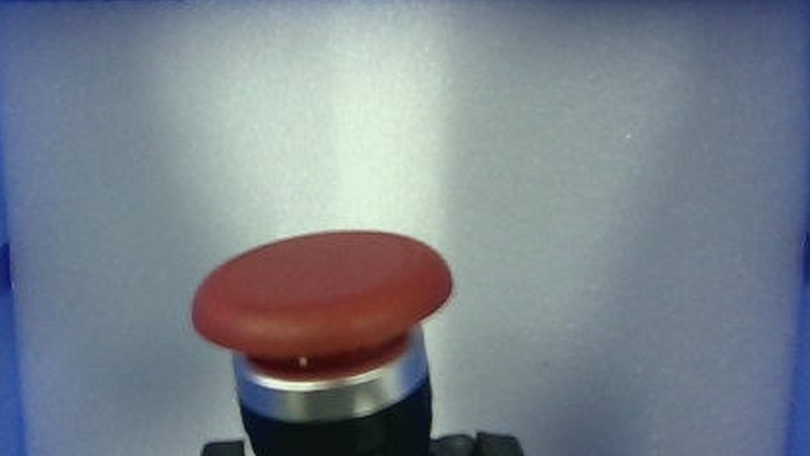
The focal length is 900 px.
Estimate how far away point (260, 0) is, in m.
0.194
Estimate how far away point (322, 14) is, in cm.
19.5
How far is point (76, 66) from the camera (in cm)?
19.6
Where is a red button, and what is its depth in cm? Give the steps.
Position in the image: (324, 299)
Endpoints: (193, 311), (450, 290)
Size in pixels = sqrt((450 - 193)^2 + (311 - 290)^2) = 258 px
Physical size ≈ 4.1 cm
Depth = focal length * physical size / size in pixels = 900 * 4.1 / 258 = 14.3 cm
